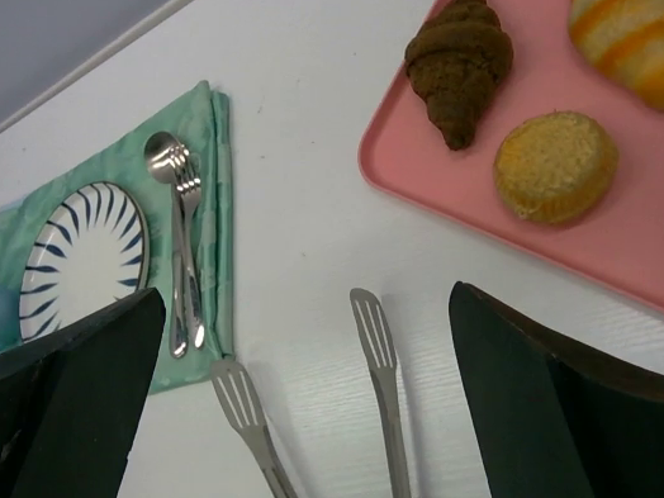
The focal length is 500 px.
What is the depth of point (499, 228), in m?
0.315
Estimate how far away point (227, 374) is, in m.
0.397
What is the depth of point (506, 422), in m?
0.106
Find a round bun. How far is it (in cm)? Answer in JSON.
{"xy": [558, 162], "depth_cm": 27.1}
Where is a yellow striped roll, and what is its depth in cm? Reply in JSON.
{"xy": [640, 17], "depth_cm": 27.0}
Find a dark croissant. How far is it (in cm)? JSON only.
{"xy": [459, 65], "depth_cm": 31.4}
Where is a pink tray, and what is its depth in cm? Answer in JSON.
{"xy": [525, 229], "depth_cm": 30.6}
